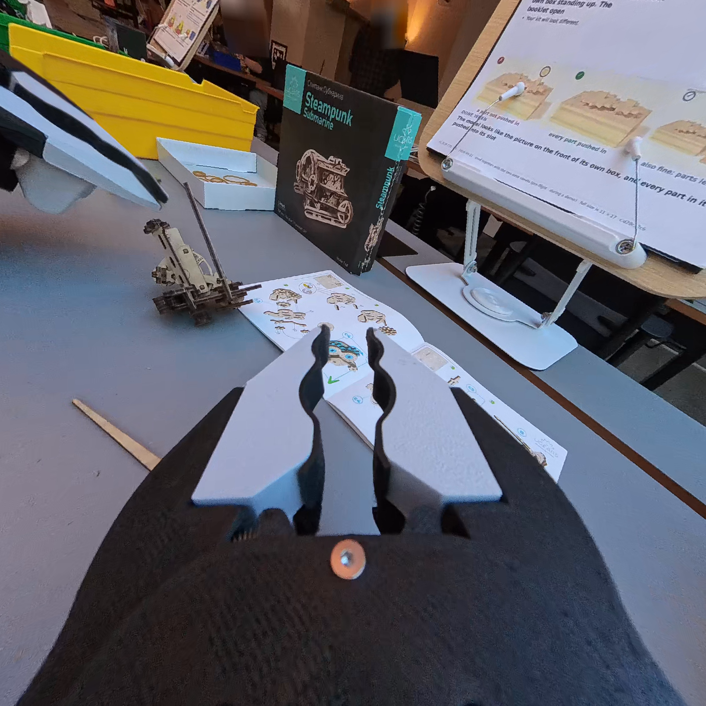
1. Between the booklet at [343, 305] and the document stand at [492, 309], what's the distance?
21.8 centimetres
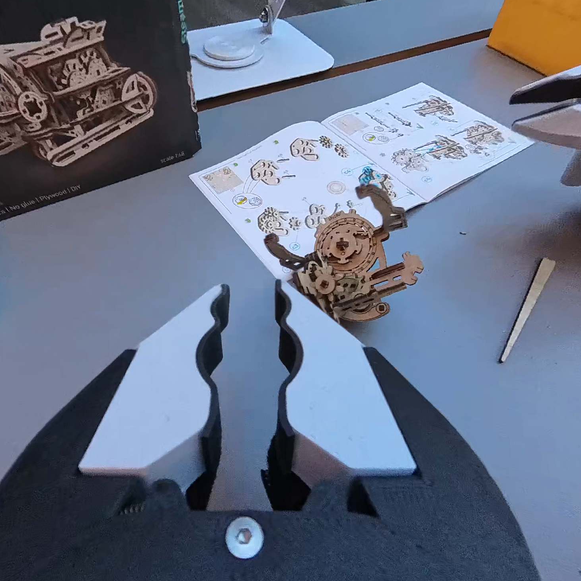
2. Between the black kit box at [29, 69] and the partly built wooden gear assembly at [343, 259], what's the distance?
22.4 centimetres
